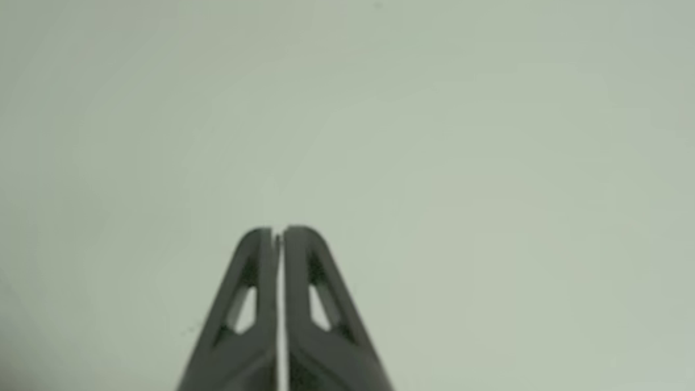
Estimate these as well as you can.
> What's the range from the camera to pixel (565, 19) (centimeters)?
Approximately 59.3cm.
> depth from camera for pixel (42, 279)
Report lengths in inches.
About 27.7in.
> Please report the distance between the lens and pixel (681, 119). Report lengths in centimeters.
65.6cm, roughly.
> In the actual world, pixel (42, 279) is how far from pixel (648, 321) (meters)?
Around 0.708m, point to point.
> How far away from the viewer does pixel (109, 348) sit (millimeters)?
768mm.
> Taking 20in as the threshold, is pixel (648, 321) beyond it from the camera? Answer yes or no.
yes
